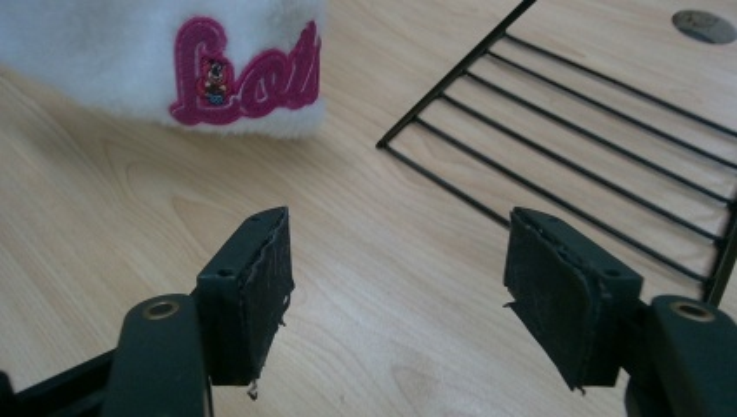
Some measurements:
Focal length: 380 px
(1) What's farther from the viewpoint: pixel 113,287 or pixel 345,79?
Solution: pixel 345,79
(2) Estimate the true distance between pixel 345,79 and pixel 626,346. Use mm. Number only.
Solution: 247
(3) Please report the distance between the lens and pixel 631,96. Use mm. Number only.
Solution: 267
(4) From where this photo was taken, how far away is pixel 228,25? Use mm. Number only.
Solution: 178
